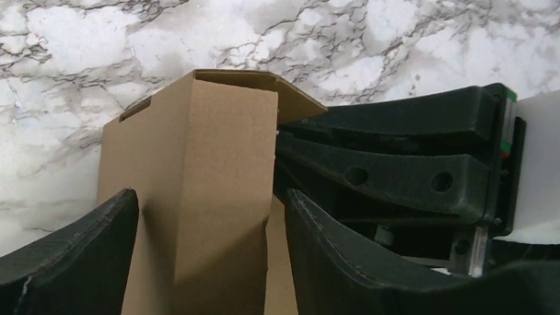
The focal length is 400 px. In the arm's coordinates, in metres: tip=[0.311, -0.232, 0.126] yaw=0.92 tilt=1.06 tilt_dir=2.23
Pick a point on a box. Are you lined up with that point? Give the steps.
Box: pixel (189, 143)
Spot straight below the gripper: (209, 197)
Offset right in the picture ≈ -0.016 m
Offset up in the picture ≈ 0.016 m
Picture right, in the arm's axes = (cos(yaw), sin(yaw)) = (cos(0.92), sin(0.92)) = (0.606, 0.796)
Picture up, in the arm's axes = (-sin(yaw), cos(yaw)) = (-0.796, 0.606)
Move = offset right * picture right + offset up * picture up = -0.016 * (0.606, 0.796) + 0.016 * (-0.796, 0.606) = (-0.022, -0.003) m
Target = tip + move = (0.311, -0.232) + (-0.022, -0.003) = (0.289, -0.235) m
Length of the move = sqrt((-0.022)^2 + (-0.003)^2) = 0.022 m
Lined up (within 0.02 m)? 0.022 >= 0.02, so no
